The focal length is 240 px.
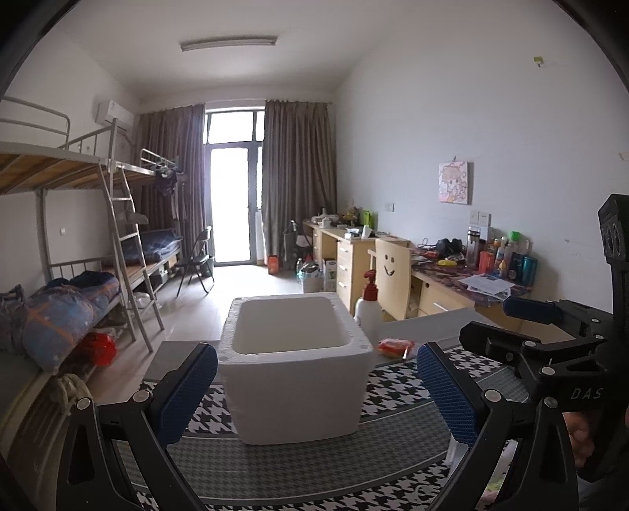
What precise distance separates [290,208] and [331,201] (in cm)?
69.3

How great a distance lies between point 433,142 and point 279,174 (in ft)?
8.388

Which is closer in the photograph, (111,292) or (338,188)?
(111,292)

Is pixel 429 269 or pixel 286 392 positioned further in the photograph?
pixel 429 269

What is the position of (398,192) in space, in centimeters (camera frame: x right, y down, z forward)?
(79.7, -78.8, 215.8)

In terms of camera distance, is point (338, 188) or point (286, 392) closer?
point (286, 392)

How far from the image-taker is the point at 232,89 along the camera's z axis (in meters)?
2.923

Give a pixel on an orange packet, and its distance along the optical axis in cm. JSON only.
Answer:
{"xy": [396, 347], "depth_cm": 48.7}

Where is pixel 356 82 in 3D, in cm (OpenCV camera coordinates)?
(55.9, -268.4, 257.8)

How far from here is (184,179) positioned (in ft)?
10.175

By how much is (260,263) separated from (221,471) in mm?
3834

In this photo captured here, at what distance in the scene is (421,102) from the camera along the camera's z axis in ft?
5.060

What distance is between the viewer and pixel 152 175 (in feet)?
6.938

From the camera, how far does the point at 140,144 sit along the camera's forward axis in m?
2.759

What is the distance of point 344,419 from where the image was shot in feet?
0.931

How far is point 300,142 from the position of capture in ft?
11.432

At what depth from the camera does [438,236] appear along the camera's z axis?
1.698 meters

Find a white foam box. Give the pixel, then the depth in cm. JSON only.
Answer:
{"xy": [295, 377], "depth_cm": 24.3}

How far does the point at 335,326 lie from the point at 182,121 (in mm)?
4129
